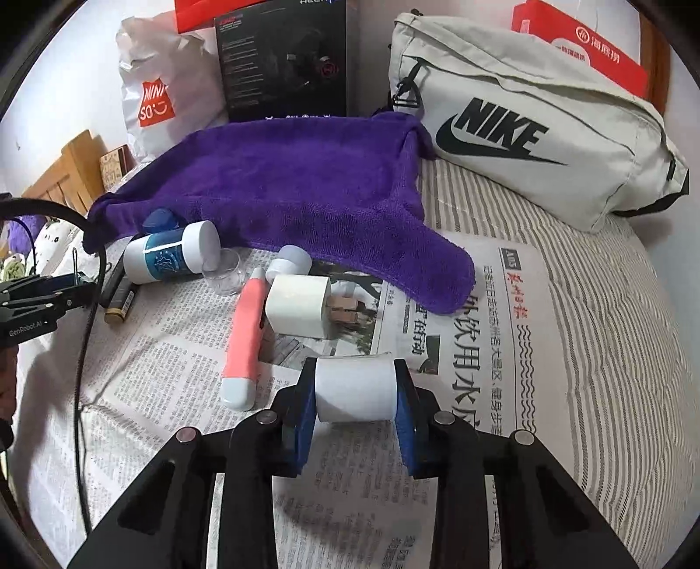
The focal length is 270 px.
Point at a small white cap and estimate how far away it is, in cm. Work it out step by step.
Pixel: (289, 261)
Edge pixels: (268, 266), (310, 257)
Span in pixels = sqrt((310 - 268)**2 + (266 - 257)**2) = 43 px
Real span ~ 2.5 cm
Distance from the camera = focal length * real span / span in pixels = 270 * 2.5 / 43 = 15.7 cm
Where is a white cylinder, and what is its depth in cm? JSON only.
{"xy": [357, 390], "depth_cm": 9.4}
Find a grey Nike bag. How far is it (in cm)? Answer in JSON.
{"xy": [525, 127], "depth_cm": 17.9}
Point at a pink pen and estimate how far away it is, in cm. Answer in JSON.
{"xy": [245, 337], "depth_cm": 13.0}
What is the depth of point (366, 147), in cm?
27.7
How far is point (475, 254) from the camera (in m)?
0.173
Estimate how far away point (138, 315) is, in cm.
14.9
